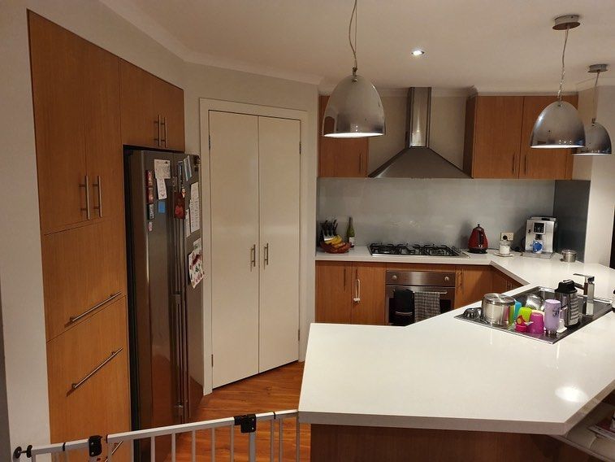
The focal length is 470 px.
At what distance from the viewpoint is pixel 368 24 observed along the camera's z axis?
2418mm

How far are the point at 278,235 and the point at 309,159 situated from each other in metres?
0.68

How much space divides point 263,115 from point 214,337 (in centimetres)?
168

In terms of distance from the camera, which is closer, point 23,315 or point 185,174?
point 23,315

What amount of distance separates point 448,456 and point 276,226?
2.30 m

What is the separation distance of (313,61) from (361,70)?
0.48 meters

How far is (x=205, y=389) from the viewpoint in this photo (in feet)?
11.3

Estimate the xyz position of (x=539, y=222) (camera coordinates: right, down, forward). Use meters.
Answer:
(2.12, -0.08, 4.30)

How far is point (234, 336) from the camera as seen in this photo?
359 cm

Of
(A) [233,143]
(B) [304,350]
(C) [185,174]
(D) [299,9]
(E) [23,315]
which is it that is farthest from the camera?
(B) [304,350]

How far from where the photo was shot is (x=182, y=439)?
286cm

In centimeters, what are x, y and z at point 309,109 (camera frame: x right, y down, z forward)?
(2, -98, 380)

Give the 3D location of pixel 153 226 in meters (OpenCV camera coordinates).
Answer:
(-0.76, -0.02, 2.34)

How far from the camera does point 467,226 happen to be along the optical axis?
15.2 feet

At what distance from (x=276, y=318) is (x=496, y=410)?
8.06 ft

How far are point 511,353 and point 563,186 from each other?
2.91 meters

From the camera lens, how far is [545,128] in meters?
2.17

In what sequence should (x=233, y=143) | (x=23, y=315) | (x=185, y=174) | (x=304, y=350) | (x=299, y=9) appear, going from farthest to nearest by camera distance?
(x=304, y=350) > (x=233, y=143) > (x=185, y=174) > (x=299, y=9) > (x=23, y=315)

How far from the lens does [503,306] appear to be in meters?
2.35

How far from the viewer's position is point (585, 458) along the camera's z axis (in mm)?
1909

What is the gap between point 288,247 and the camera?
381cm

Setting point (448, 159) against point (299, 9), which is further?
point (448, 159)

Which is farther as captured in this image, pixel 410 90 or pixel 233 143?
pixel 410 90
